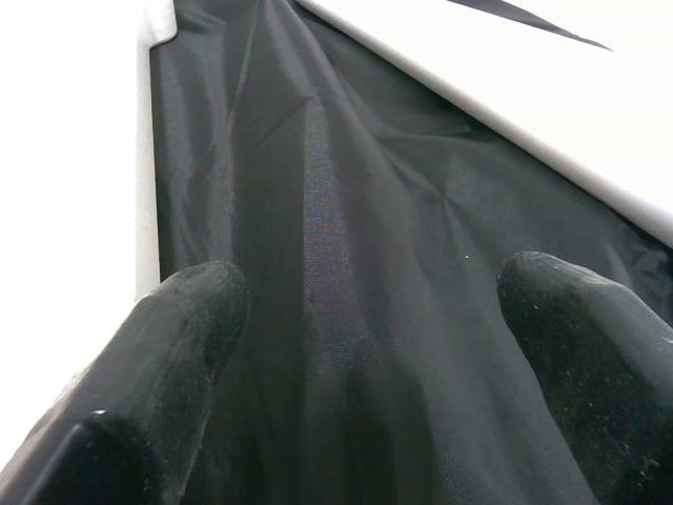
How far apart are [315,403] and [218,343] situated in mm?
66

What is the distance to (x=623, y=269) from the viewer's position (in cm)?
16.7

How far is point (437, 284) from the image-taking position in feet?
0.543

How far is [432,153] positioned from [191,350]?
0.174 metres

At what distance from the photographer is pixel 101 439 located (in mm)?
53

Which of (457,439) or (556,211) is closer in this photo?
(457,439)

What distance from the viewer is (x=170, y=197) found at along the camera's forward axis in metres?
0.200

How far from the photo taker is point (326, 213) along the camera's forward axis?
7.16 inches

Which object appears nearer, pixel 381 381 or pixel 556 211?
pixel 381 381

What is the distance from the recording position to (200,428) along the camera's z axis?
75 mm

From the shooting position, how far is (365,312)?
15.6 cm

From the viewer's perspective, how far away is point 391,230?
0.585 ft

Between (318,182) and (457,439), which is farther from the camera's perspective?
(318,182)

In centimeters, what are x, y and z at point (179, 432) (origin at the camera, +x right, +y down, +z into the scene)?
(-2.5, 2.8, 6.6)

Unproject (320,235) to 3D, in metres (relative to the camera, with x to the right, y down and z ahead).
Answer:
(-0.008, -0.007, 0.175)

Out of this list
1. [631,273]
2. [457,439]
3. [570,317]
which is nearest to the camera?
[570,317]

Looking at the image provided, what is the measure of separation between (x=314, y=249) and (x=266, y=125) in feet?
0.284

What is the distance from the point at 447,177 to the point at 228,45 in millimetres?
178

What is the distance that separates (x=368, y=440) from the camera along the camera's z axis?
13.1 centimetres

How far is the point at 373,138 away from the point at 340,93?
0.125 ft

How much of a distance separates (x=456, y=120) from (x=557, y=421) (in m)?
0.192

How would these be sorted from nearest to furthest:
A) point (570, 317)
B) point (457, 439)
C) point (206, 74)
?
1. point (570, 317)
2. point (457, 439)
3. point (206, 74)

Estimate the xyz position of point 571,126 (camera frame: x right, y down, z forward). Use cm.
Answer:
(11.6, -6.3, 21.3)
